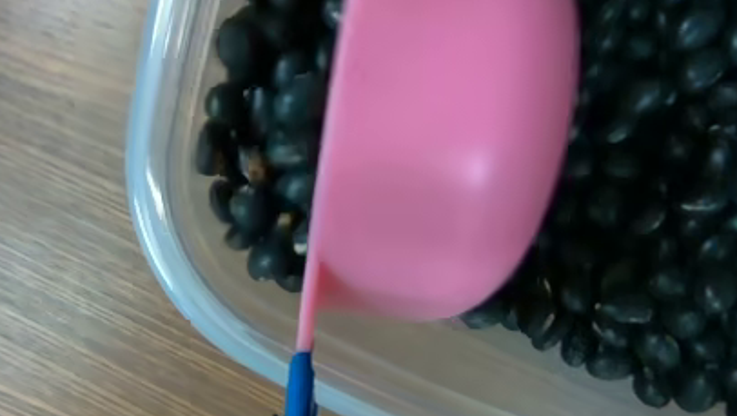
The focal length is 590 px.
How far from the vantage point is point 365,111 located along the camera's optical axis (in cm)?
9.1

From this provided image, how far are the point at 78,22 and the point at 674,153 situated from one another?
16.6 centimetres

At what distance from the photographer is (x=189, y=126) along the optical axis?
110mm

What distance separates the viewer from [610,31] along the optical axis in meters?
0.131

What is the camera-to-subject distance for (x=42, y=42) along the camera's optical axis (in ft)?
0.583

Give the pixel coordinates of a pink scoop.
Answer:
(440,118)

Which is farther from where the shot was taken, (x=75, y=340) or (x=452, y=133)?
(x=75, y=340)

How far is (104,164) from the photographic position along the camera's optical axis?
185 millimetres

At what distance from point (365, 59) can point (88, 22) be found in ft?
0.410

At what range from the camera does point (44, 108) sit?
0.599ft

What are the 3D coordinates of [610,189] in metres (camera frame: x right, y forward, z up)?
(0.053, 0.138, 0.004)

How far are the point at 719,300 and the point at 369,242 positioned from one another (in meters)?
0.079

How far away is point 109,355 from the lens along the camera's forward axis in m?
0.201

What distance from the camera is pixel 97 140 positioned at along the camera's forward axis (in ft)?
0.600

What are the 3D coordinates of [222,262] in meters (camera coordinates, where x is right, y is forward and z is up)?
(-0.029, 0.115, -0.011)

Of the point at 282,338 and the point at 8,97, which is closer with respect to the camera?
the point at 282,338

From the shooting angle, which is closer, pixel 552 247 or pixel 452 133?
pixel 452 133

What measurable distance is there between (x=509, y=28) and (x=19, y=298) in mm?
192

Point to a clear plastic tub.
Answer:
(180, 284)
